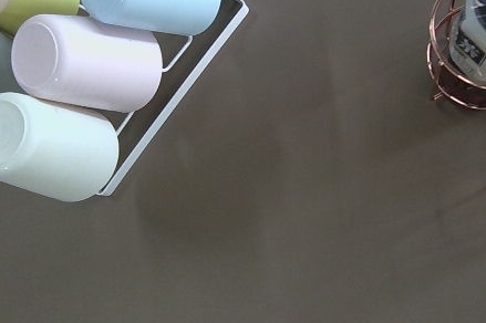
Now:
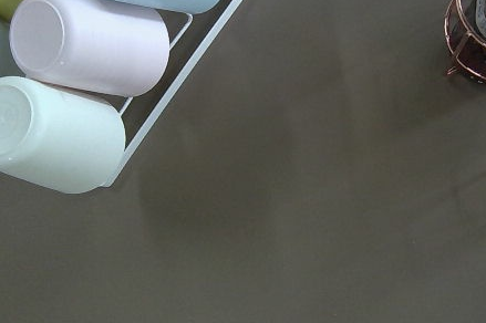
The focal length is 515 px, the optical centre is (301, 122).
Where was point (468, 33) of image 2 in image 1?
[441, 62]
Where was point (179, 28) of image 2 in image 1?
[180, 47]
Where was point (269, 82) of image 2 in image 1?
[262, 100]
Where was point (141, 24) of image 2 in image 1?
[133, 46]
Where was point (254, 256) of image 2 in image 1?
[240, 268]
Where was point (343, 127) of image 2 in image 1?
[331, 147]
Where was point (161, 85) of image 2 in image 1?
[159, 101]
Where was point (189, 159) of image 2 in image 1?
[184, 172]
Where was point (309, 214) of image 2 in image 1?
[294, 230]
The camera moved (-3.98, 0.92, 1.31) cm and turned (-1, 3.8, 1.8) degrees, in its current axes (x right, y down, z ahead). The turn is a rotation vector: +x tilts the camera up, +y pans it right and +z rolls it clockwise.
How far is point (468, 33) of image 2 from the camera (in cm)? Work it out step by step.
Same point in image 1: (441, 62)
Lens distortion: small
Corrected for the turn = (441, 62) rotated by (1, -3.8, -1.8) degrees = (403, 50)
Parallax in x = 403 - 468 = -65 px
Pixels from centre = 403 - 301 = 102 px
Depth = (focal length · move right - pixels from centre · move ahead) / parallax = (515 · (-3.98) - 102 · 1.31) / (-65) = (-2049.7 - 133.62) / (-65) = -2183.32 / (-65) = 33.6 cm
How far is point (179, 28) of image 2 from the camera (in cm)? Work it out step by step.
Same point in image 1: (180, 47)
Lens distortion: small
Corrected for the turn = (180, 47) rotated by (1, -3.8, -1.8) degrees = (140, 41)
Parallax in x = 140 - 179 = -39 px
Pixels from centre = 140 - 301 = -161 px
Depth = (focal length · move right - pixels from centre · move ahead) / parallax = (515 · (-3.98) - (-161) · 1.31) / (-39) = (-2049.7 - (-210.91)) / (-39) = -1838.79 / (-39) = 47.1 cm
